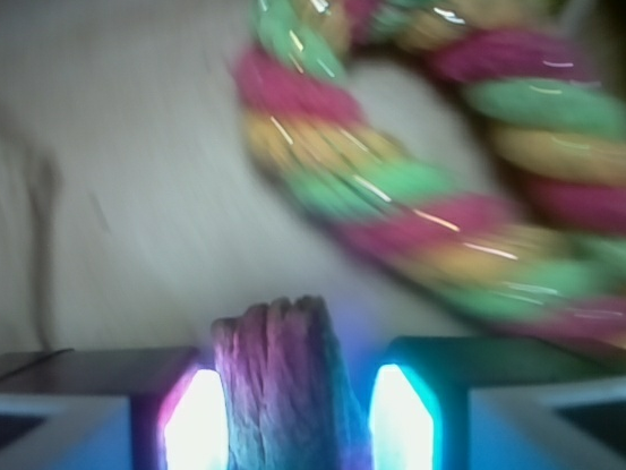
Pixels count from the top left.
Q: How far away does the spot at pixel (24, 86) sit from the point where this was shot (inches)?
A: Maybe 2.6 in.
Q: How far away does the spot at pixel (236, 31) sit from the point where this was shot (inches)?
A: Maybe 2.9 in.
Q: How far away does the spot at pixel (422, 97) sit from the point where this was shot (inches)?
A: Maybe 3.0 in.
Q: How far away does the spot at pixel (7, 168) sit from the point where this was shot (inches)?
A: Maybe 2.5 in.
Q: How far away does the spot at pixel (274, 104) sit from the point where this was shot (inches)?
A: Maybe 2.7 in.
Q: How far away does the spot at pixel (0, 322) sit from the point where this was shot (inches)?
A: Maybe 2.4 in.
